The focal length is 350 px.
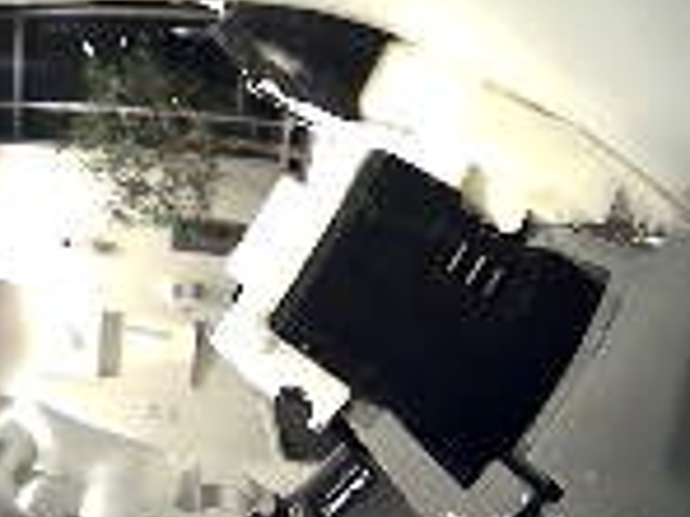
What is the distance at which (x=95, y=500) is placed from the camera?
0.297 metres

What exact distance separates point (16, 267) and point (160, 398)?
193.7 centimetres

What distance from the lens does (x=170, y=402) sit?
3161mm

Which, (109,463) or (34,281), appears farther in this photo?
(34,281)

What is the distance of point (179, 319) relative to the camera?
3.108 m

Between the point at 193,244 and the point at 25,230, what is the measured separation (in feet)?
5.352

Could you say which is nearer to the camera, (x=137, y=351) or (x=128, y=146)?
(x=128, y=146)

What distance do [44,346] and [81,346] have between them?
0.403 meters

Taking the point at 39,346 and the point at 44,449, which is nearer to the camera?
the point at 44,449

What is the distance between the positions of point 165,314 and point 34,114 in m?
2.308

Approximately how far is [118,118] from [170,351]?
225.6 cm

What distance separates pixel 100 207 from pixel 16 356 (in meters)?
1.849

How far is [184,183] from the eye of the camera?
2.225 m

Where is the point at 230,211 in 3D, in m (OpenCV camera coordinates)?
(-1.007, -0.412, 3.094)

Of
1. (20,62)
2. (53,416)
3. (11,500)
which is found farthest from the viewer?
(20,62)

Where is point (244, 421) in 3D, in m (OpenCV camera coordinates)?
(-0.887, 1.669, 3.405)

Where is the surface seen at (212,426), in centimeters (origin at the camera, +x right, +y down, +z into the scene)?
(-117.7, 171.3, 325.9)

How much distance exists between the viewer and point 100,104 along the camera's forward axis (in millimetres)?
1810

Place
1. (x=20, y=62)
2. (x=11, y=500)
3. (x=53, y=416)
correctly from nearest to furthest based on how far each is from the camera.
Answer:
(x=11, y=500) < (x=53, y=416) < (x=20, y=62)

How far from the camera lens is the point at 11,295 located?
2370 millimetres

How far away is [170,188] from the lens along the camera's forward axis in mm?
2180

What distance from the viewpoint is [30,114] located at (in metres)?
2.128

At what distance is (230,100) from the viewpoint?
111.91 inches
